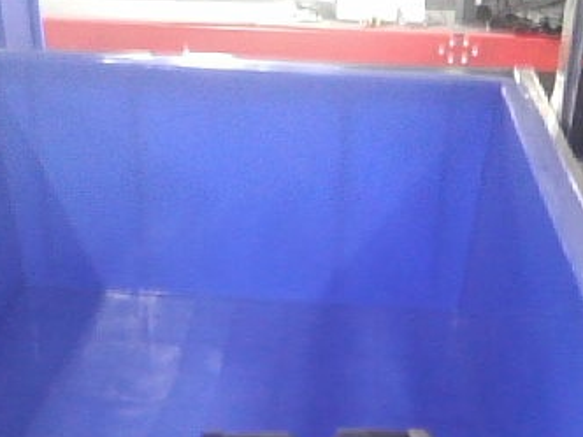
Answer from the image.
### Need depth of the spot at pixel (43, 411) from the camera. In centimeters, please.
Depth: 50.6 cm.

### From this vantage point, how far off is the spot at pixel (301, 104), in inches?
It's roughly 22.1 in from the lens.

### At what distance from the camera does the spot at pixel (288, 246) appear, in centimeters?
Around 60.2 cm.

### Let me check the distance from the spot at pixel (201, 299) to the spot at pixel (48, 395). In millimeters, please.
About 136 mm.

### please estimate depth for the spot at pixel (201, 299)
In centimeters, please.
Close to 61.8 cm.

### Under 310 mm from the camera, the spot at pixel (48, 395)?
No.

